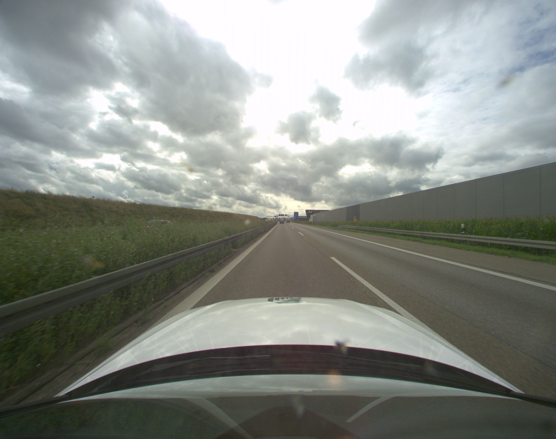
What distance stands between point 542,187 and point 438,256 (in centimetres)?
6403

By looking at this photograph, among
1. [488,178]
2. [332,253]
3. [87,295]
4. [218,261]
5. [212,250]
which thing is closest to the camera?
[87,295]

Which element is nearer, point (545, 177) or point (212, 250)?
point (212, 250)

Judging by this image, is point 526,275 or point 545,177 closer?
point 526,275

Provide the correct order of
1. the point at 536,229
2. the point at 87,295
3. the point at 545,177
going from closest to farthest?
1. the point at 87,295
2. the point at 536,229
3. the point at 545,177

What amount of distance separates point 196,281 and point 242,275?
1173 millimetres

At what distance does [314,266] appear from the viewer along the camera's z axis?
6798 millimetres

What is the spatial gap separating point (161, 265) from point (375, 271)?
18.4 feet

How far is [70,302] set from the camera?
8.51 ft

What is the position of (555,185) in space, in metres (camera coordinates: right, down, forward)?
(57.41, -6.86, 43.58)

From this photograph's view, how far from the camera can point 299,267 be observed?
669 cm

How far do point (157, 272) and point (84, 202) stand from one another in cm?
3483

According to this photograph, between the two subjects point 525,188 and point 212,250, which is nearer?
point 212,250

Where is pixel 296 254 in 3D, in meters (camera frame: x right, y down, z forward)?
(0.62, 1.56, 9.05)

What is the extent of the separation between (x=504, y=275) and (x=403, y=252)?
4069mm

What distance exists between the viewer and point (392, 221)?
26194 mm

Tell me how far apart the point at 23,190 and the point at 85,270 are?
3262cm

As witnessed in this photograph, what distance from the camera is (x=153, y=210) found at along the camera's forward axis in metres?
42.8

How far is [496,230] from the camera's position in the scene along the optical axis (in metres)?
12.4

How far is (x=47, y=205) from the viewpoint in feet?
76.4

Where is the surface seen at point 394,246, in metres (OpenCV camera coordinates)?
(6.17, 1.54, 11.42)

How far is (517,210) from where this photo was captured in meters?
50.7

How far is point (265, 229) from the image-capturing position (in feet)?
94.2
